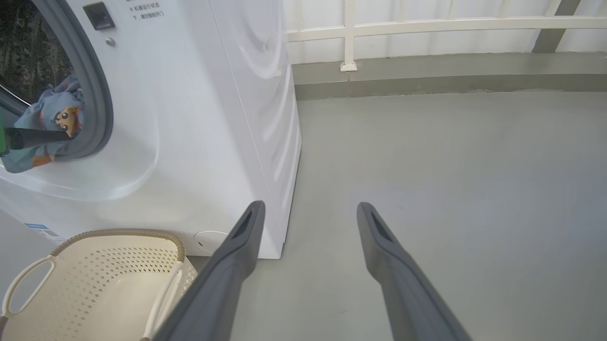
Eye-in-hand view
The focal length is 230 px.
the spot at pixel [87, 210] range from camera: 40 cm
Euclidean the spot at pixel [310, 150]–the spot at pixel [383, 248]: 70 cm
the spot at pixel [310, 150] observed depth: 77 cm
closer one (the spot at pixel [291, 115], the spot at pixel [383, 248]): the spot at pixel [383, 248]
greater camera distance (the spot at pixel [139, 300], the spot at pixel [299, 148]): the spot at pixel [299, 148]
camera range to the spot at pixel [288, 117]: 57 cm
